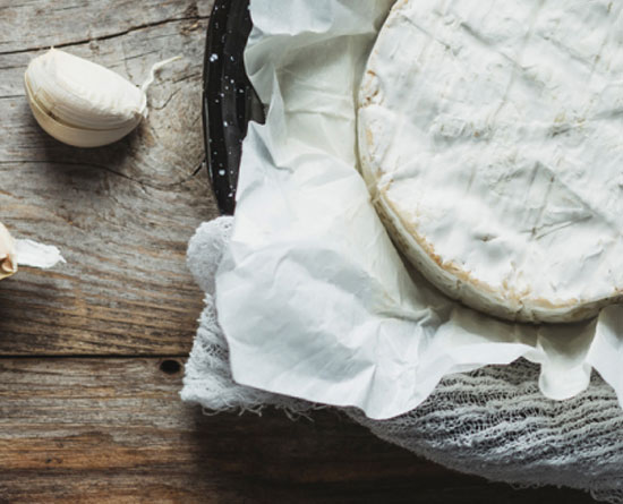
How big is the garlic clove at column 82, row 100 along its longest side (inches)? Somewhere around 1.4 inches.
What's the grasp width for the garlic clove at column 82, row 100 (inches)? About 0.9 inches, judging by the image.
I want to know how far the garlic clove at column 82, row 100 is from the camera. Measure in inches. Depth: 13.4 inches.
